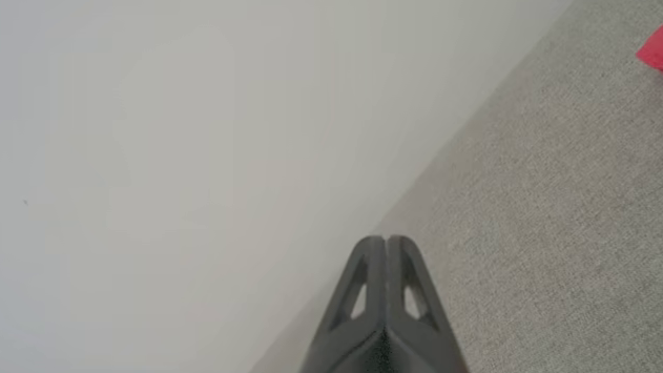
[INFO] the point at (284,116) depth (from camera): 0.641 meters
[INFO] Distance (the point at (202,291), the point at (436,216)): 0.493 meters
[INFO] viewer distance to the point at (241,290): 0.758 meters
[INFO] distant one of the point at (436,216), the point at (213,99): the point at (213,99)
